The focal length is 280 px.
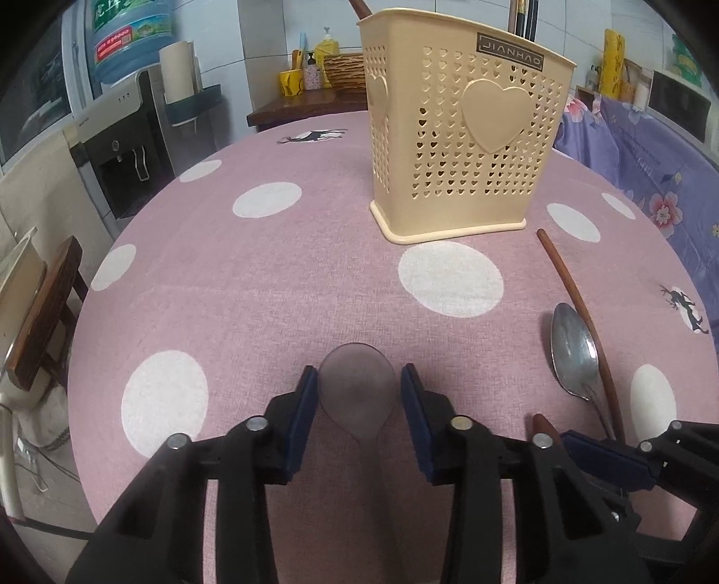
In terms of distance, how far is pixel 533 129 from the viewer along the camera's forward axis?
131mm

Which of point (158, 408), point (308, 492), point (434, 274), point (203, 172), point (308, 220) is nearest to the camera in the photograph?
point (308, 492)

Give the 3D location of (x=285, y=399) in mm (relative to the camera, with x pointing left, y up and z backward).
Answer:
(27, -36, -94)

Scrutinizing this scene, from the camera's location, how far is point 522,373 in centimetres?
12.5

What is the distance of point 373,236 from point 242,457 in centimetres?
16.9

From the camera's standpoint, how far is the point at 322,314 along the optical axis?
0.507 ft

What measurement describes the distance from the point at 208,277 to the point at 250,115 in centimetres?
69.6

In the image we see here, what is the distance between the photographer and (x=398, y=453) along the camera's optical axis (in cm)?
10.6

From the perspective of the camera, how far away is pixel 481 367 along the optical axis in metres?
0.130

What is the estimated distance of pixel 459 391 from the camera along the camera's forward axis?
0.122 metres

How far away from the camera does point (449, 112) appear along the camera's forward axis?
4.69 inches

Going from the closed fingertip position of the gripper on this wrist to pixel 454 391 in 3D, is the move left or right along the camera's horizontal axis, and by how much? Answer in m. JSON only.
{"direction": "right", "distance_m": 0.046}

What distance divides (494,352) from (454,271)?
6.2cm

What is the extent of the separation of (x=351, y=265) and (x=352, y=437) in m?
0.107

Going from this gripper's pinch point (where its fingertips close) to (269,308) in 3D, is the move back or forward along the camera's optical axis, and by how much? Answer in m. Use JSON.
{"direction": "forward", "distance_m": 0.028}

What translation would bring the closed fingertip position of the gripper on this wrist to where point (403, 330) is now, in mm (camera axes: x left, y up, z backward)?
(-23, 19, -16)

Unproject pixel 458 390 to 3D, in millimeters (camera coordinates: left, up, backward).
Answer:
(-47, -43, -123)

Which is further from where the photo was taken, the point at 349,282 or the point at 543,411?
the point at 349,282

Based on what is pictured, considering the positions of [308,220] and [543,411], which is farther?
[308,220]

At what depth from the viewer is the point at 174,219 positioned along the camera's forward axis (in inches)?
9.48

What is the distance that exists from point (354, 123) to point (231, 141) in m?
0.560

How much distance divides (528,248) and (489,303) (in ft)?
0.255

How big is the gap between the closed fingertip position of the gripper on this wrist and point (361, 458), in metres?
0.042

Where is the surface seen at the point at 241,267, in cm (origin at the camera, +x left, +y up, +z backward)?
(8.4, 2.5, -18.3)

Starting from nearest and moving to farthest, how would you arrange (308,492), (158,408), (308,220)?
(308,492)
(158,408)
(308,220)

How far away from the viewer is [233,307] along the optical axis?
0.160m

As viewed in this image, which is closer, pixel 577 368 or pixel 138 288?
pixel 577 368
